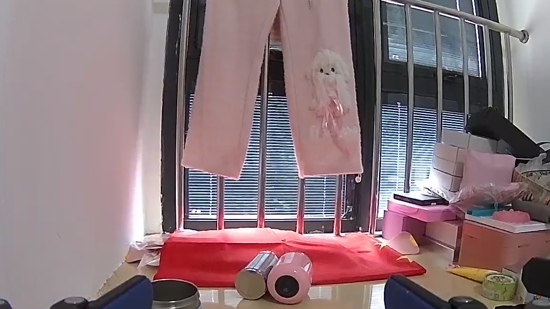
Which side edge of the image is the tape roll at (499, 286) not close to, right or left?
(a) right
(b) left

(b)

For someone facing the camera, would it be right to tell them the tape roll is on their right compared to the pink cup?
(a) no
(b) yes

(a)

